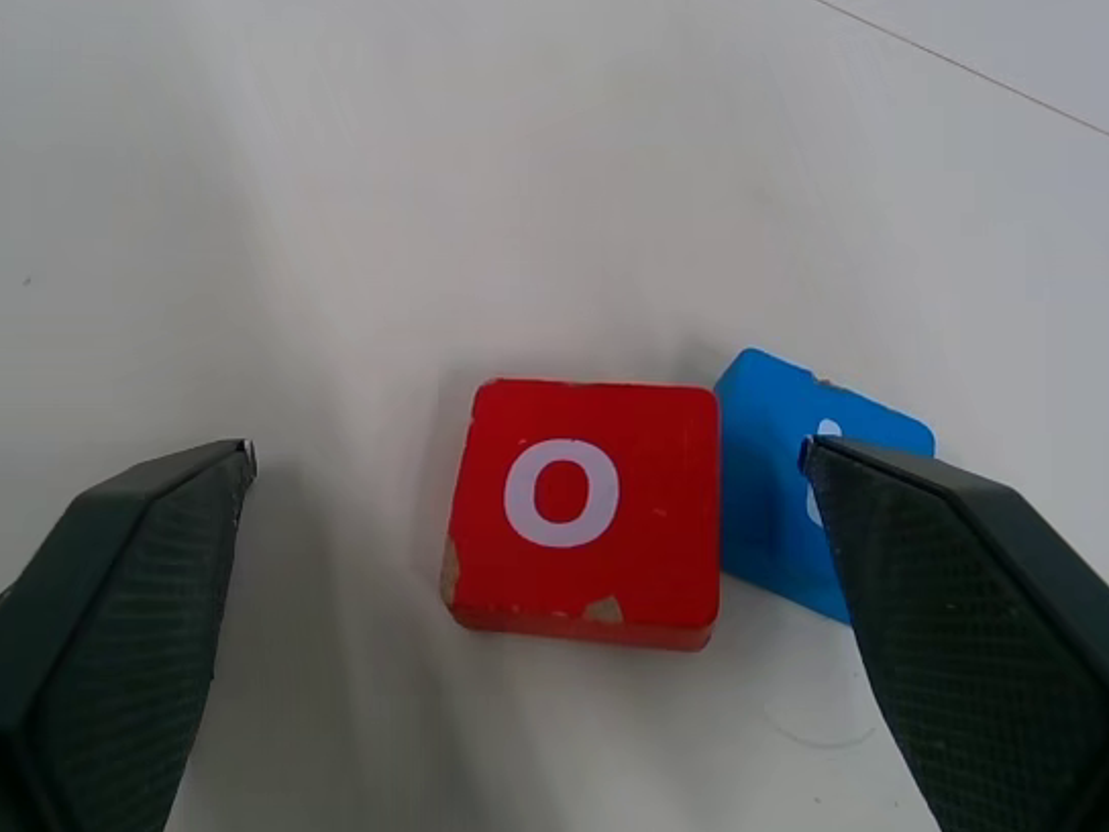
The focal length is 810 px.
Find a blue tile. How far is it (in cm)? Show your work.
Location: (794, 508)
Edge pixels: (750, 584), (840, 387)
Size in pixels = sqrt((840 - 750)**2 + (584 - 387)**2) = 217 px
Real size ~ 3.0 cm
Distance = focal length * real size / size in pixels = 810 * 3.0 / 217 = 11.2 cm
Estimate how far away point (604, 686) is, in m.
0.101
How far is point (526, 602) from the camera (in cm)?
9.0
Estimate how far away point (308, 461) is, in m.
0.109
